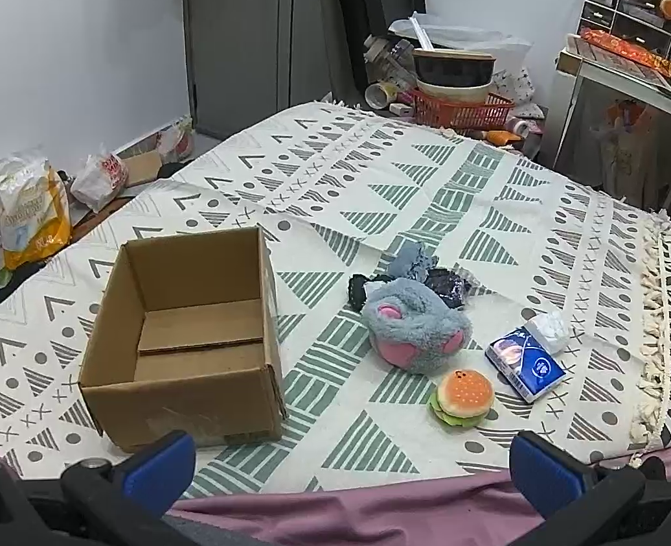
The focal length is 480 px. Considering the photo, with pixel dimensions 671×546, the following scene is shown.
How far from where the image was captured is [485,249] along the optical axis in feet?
1.959

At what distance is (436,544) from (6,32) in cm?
155.9

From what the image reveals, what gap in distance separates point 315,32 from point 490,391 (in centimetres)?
135.9

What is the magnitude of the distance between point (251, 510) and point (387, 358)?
0.633 ft

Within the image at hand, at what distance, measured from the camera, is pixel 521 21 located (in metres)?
1.067

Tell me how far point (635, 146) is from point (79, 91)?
63.77 inches

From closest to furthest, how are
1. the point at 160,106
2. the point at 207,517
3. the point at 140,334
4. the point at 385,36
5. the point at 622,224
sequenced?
the point at 207,517, the point at 140,334, the point at 622,224, the point at 385,36, the point at 160,106

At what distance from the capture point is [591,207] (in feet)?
2.321

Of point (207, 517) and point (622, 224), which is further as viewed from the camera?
point (622, 224)

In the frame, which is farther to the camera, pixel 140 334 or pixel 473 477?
pixel 140 334

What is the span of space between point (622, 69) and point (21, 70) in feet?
5.015

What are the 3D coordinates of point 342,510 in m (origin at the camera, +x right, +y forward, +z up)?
(0.004, 0.327, -0.175)

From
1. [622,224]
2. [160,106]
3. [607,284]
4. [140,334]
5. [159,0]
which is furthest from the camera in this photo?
[160,106]

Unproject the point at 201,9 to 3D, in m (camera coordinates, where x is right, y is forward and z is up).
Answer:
(-0.508, 1.577, 1.000)

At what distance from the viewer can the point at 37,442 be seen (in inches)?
14.95

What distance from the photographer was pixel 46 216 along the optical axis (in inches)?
48.63

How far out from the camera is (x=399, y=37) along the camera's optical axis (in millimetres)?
979

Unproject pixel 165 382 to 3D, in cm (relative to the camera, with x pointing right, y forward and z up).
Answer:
(-12.3, 32.6, -7.7)

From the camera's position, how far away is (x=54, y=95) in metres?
1.280

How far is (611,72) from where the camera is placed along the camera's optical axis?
668 millimetres

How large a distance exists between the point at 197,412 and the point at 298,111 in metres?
0.720

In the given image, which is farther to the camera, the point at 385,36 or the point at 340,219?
the point at 385,36

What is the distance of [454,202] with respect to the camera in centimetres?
69.4
